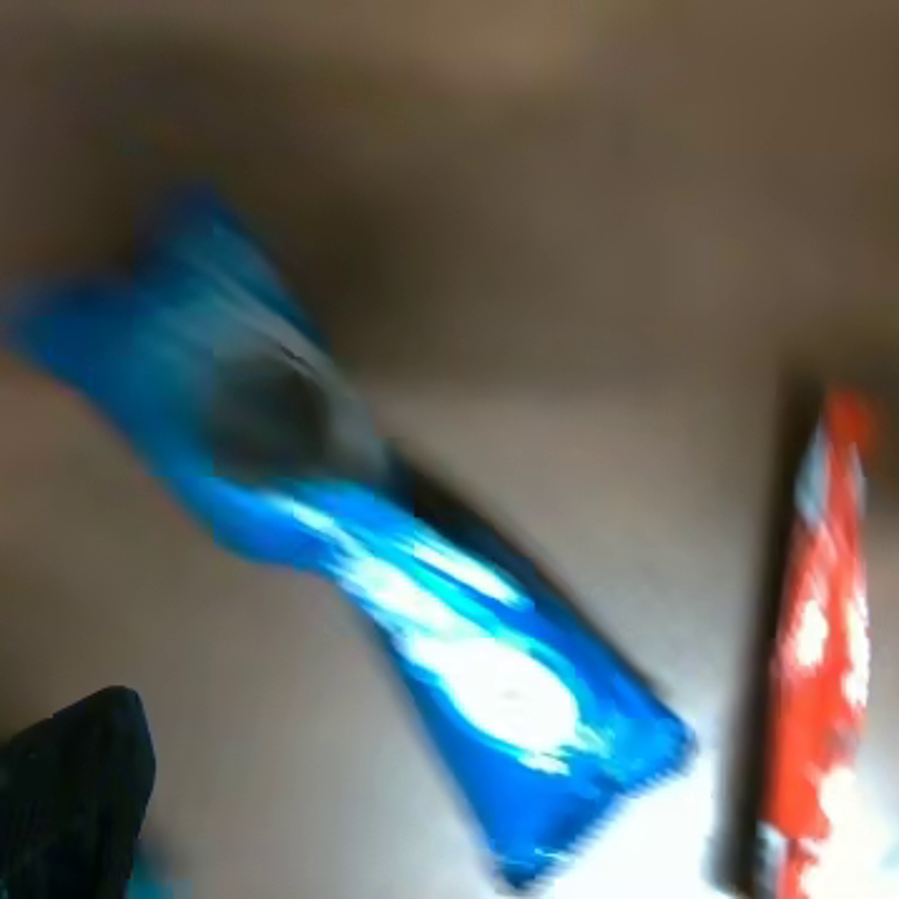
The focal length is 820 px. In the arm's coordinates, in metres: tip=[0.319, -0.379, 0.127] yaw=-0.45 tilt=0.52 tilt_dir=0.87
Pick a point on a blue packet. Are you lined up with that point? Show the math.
Blue packet: pixel (382, 573)
Going straight down, the gripper lands at: (476, 612)
Offset right in the picture ≈ -0.022 m
Offset up in the picture ≈ 0.009 m
Picture right, in the arm's axes = (cos(yaw), sin(yaw)) = (cos(-0.45), sin(-0.45)) = (0.900, -0.435)
Picture up, in the arm's axes = (-sin(yaw), cos(yaw)) = (0.435, 0.900)
Move = offset right × picture right + offset up × picture up = -0.022 × (0.900, -0.435) + 0.009 × (0.435, 0.900) = (-0.016, 0.018) m
Target = tip + move = (0.319, -0.379) + (-0.016, 0.018) = (0.303, -0.361) m
Distance to move = √((-0.016)² + 0.018²) = 0.024 m
Lined up (within 0.02 m)? 0.024 ≥ 0.02, so no
